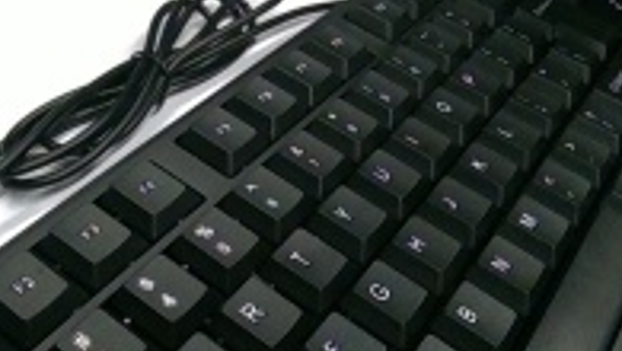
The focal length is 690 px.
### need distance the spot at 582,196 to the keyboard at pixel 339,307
82 millimetres.

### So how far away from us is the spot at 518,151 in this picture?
204 millimetres.

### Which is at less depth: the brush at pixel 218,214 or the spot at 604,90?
This photo doesn't show any brush.

